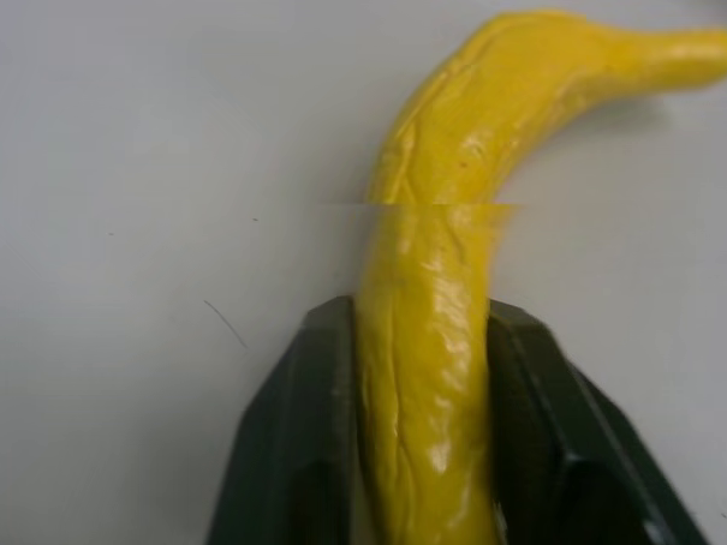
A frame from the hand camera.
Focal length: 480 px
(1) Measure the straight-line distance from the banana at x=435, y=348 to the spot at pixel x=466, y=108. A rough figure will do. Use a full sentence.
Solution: The actual distance between the banana at x=435, y=348 and the spot at pixel x=466, y=108 is close to 4 cm.
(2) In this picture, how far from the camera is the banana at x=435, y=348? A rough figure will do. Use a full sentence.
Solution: The range from the camera to the banana at x=435, y=348 is 7 cm.
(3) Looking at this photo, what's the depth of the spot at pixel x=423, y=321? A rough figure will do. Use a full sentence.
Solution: The distance between the lens and the spot at pixel x=423, y=321 is 7 cm.
